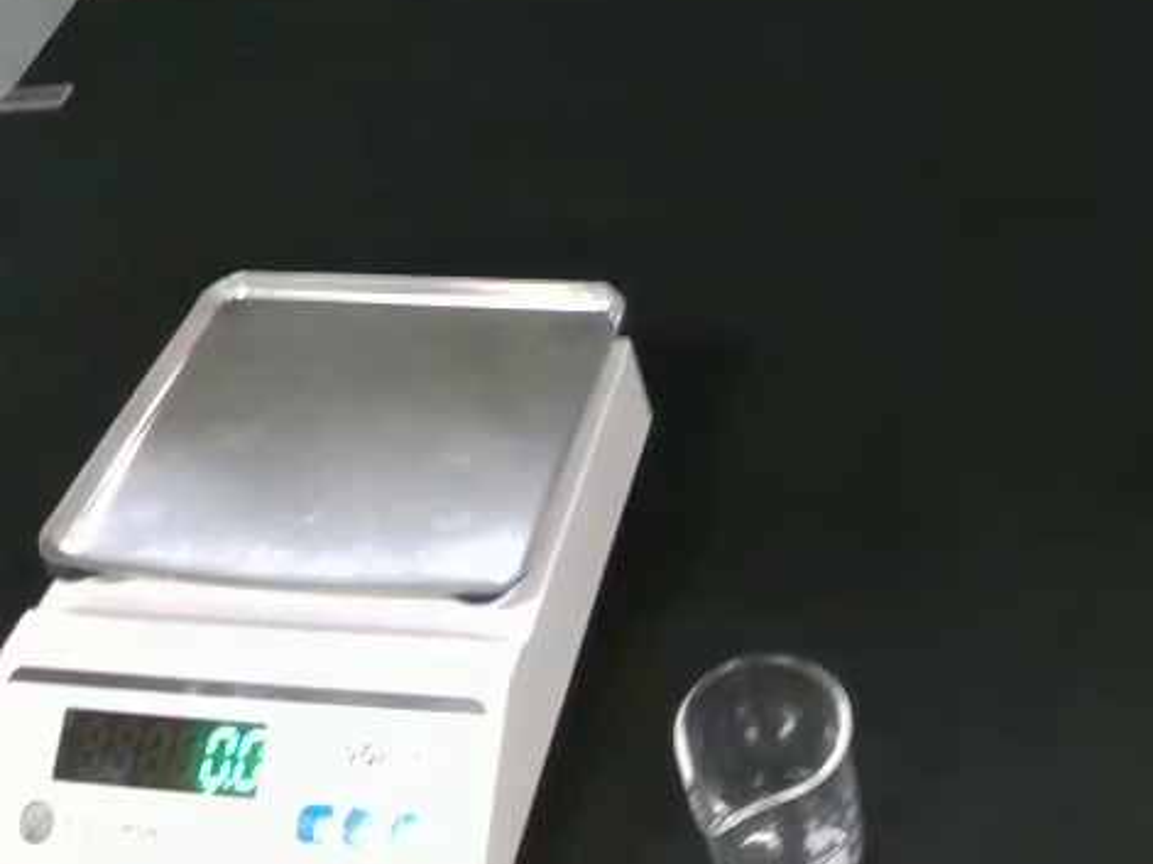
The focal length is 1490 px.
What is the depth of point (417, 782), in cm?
48.9
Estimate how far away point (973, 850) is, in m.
0.49
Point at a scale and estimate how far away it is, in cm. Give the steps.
Pixel: (319, 598)
Opposite edges: (54, 509), (574, 670)
Size in the image = sqrt((574 - 54)**2 + (670 - 509)**2) = 544 px
Real size ~ 19.4 cm
Distance = focal length * real size / size in the image = 1490 * 19.4 / 544 = 53.1 cm
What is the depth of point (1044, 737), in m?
0.52
